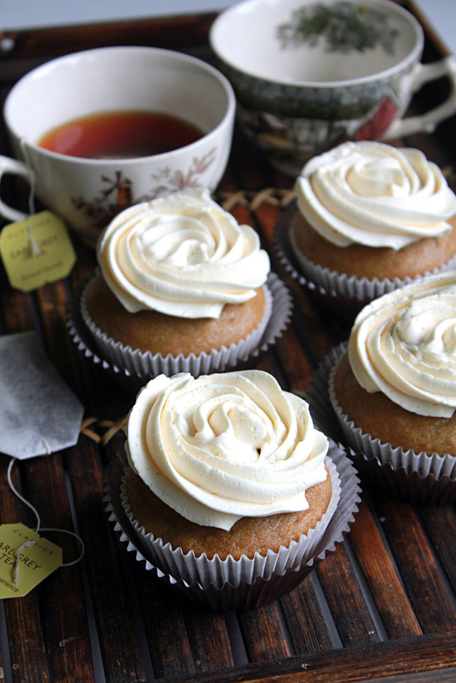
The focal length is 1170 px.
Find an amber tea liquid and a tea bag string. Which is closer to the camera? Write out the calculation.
Amber tea liquid: at (119, 135), depth ≈ 47.2 cm
Tea bag string: at (38, 525), depth ≈ 36.5 cm
Depths: 36.5 < 47.2
Closer: tea bag string
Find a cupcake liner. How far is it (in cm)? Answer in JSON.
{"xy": [248, 580], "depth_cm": 33.1}
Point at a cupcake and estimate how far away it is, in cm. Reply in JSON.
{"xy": [226, 477], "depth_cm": 32.3}
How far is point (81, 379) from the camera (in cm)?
41.6
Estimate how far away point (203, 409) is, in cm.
33.7
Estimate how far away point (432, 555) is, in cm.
36.0
